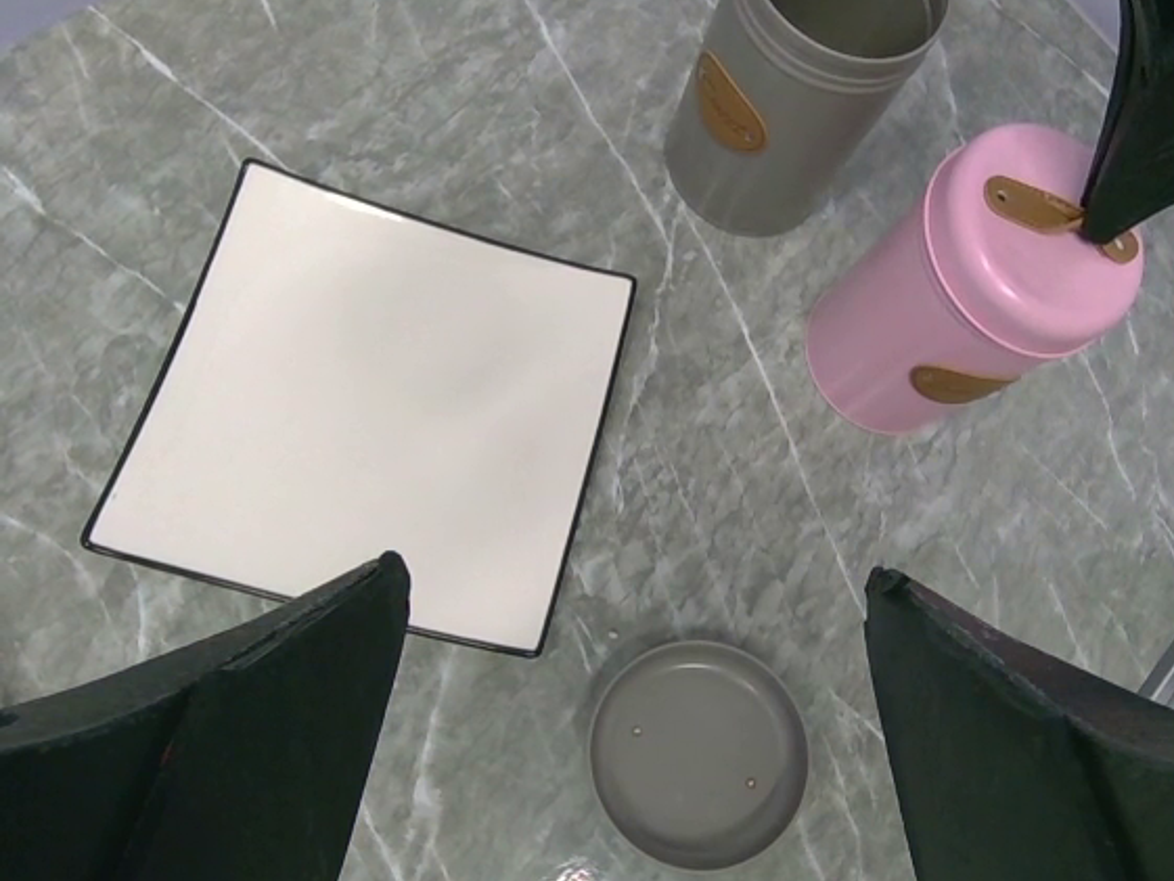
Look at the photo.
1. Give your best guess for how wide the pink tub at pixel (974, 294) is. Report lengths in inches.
3.8
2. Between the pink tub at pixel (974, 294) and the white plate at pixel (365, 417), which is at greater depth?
white plate
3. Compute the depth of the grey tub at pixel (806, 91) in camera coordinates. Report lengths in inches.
15.1
